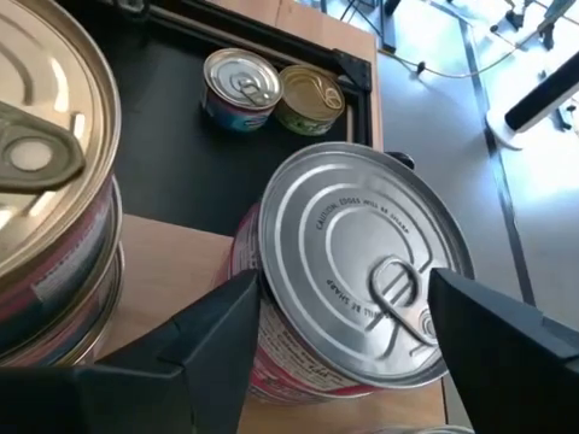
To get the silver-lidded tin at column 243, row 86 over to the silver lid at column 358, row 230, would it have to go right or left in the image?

Right.

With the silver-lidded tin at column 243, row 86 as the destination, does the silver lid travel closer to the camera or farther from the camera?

Farther.

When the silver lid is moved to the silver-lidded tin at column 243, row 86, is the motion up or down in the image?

Up.

